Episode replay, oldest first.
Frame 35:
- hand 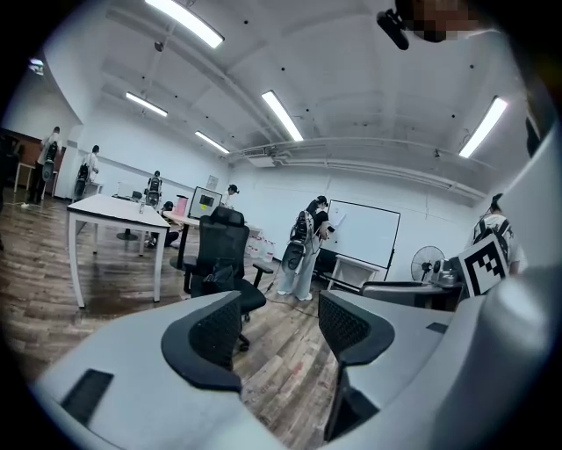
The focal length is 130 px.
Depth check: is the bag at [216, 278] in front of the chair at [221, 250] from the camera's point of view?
yes

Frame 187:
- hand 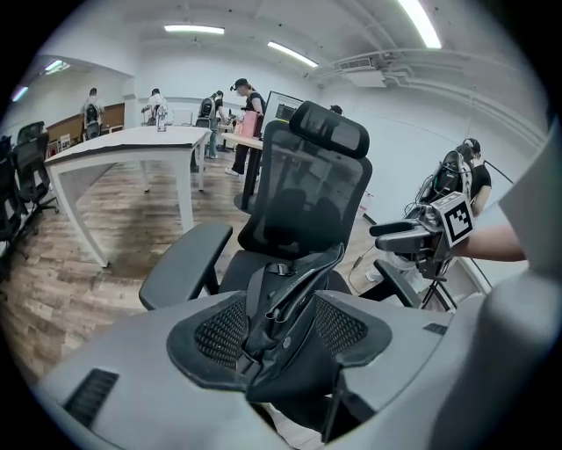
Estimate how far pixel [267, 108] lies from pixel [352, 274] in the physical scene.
180cm

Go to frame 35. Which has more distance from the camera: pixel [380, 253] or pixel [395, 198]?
pixel [395, 198]

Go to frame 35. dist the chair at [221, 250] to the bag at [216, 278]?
52cm

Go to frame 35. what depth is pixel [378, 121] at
216cm

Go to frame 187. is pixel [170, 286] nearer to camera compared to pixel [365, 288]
yes

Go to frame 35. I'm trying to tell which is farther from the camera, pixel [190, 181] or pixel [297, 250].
pixel [190, 181]

